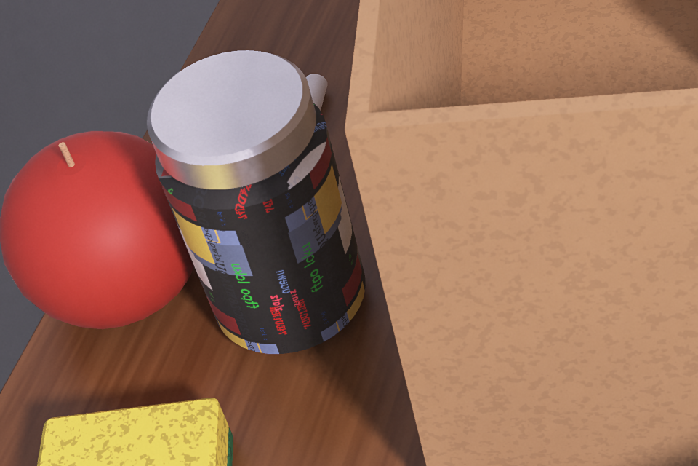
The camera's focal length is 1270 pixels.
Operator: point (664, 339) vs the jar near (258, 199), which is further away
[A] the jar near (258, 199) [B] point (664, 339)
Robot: A
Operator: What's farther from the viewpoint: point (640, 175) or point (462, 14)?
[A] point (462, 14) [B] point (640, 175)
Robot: A
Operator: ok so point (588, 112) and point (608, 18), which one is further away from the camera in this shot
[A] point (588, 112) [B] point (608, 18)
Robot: B
